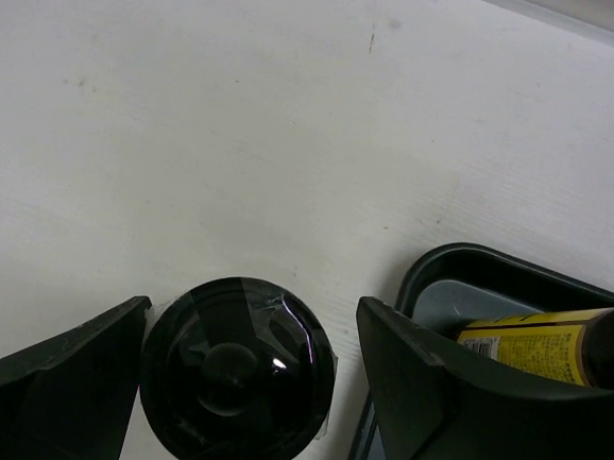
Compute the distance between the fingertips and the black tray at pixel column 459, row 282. About 154 millimetres.
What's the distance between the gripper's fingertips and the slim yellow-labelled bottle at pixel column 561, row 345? About 114 millimetres.
